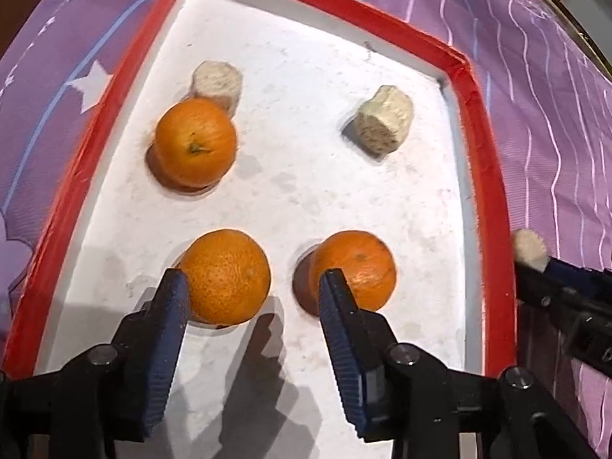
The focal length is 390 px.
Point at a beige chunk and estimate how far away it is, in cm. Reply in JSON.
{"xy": [217, 85], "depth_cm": 16.7}
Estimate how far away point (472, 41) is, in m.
0.309
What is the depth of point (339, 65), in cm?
23.4
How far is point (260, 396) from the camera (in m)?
0.136
